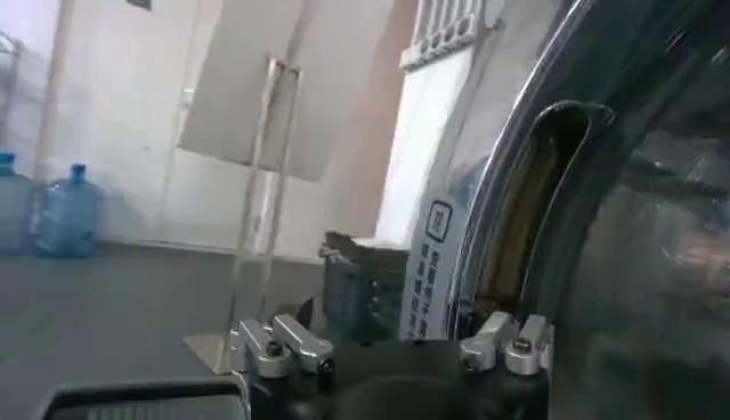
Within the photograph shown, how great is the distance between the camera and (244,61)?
4.299 ft

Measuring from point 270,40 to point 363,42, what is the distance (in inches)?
15.45

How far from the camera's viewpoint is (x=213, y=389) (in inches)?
27.32

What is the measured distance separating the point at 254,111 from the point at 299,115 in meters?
0.17

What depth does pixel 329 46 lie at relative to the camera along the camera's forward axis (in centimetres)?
146.7

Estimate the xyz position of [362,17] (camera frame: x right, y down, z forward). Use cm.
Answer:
(-3.0, -80.3, 151.3)

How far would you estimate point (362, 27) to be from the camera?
60.03 inches

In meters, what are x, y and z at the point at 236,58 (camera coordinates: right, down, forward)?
(-0.458, -0.546, 1.295)

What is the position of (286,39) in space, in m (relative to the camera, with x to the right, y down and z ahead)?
(-0.302, -0.649, 1.372)

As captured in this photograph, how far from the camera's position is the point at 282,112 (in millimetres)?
1426

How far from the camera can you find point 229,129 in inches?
52.58

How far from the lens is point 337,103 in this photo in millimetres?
1543

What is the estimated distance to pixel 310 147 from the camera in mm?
1525

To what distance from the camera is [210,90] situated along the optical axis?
1274 millimetres
